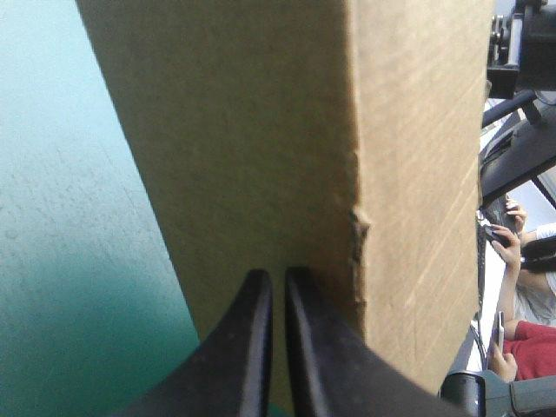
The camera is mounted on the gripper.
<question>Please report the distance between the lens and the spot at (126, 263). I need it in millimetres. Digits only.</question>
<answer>419</answer>
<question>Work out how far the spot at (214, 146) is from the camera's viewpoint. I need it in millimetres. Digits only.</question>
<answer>123</answer>
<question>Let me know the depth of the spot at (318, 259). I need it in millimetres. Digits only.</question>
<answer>117</answer>
